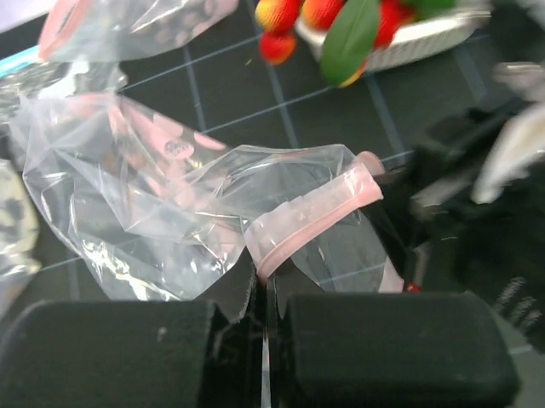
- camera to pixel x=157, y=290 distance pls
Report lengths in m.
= 0.359
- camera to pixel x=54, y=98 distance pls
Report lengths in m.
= 0.462
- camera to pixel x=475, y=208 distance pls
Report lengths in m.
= 0.114
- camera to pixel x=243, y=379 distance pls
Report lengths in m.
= 0.061
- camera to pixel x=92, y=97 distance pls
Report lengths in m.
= 0.442
